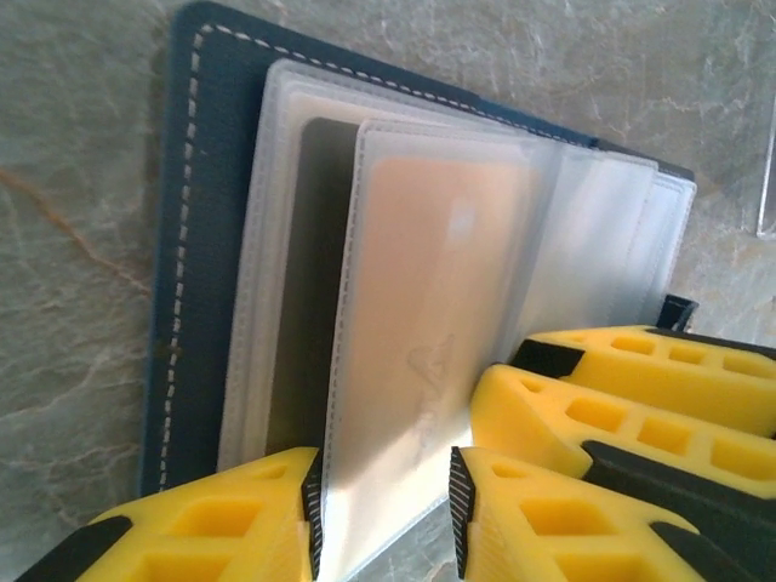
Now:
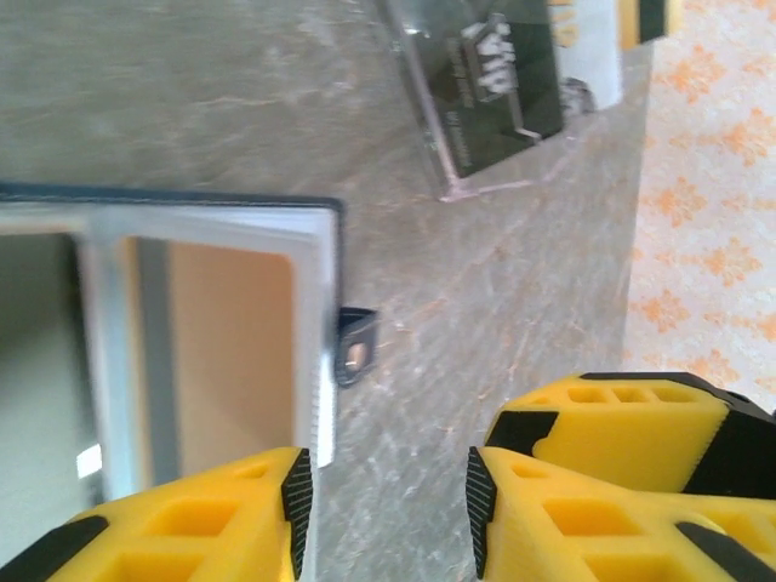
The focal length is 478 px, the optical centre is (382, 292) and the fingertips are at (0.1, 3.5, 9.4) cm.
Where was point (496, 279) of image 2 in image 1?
[761, 330]
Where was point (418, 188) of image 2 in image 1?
[745, 219]
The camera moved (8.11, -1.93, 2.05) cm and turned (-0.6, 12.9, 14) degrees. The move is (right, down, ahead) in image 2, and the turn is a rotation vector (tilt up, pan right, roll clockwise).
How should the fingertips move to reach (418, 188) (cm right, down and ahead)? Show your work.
Match in image 1: (745, 219)
Lens distortion: small
Corrected for the turn = (745, 219) rotated by (0.6, -12.9, -14) degrees = (575, 160)
Parallax in x = 575 - 418 = 157 px
Pixels from centre = 575 - 382 = 193 px
Depth = (focal length * move right - pixels from centre * move ahead) / parallax = (478 * 8.11 - 193 * 2.05) / 157 = (3876.58 - 395.65) / 157 = 3480.93 / 157 = 22.2 cm
Right of the camera = (x - centre x) * depth / focal length = (418 - 382) * 22.2 / 478 = 1.7 cm
Down from the camera = (y - centre y) * depth / focal length = (188 - 292) * 22.2 / 478 = -4.8 cm
Offset = (right, down, depth) - fingertips = (1.7, -4.8, 22.2) - (0.1, 3.5, 9.4) = (1.6, -8.3, 12.8) cm
Between the fingers? no
